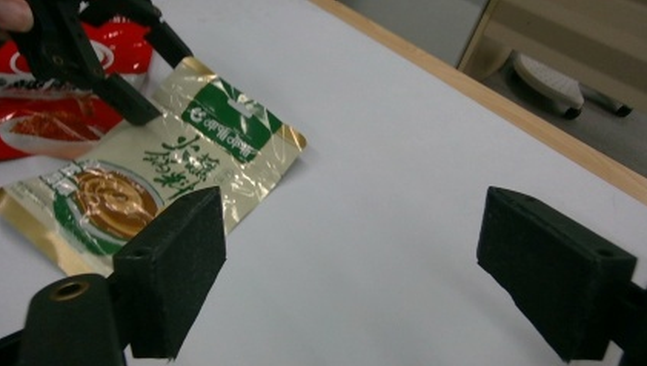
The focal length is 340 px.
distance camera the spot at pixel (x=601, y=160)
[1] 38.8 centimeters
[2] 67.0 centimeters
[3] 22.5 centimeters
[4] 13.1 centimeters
[1]

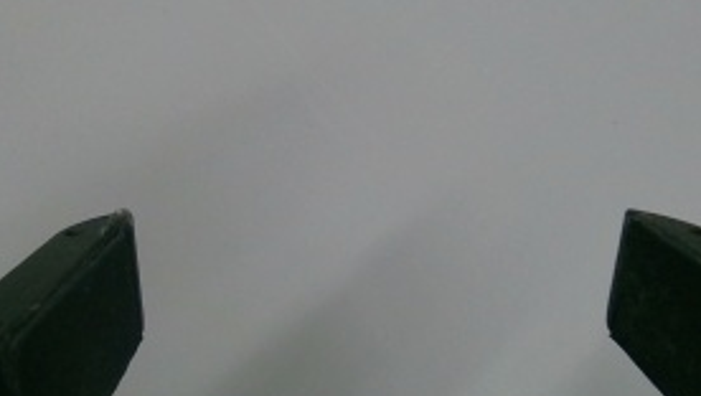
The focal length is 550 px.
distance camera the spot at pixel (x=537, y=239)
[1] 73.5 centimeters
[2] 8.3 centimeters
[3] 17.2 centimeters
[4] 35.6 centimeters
[3]

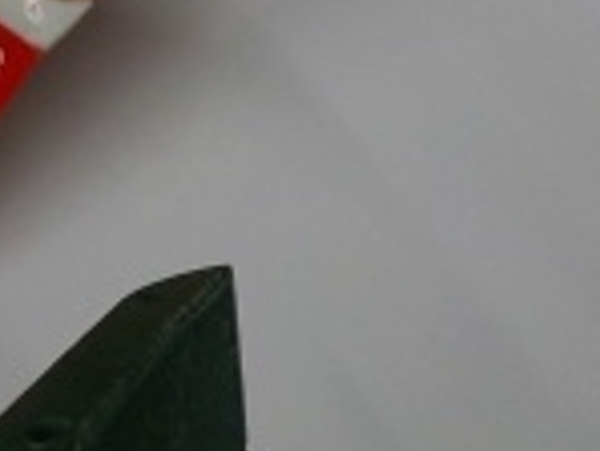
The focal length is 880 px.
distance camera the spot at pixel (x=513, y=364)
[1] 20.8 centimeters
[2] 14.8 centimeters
[1]

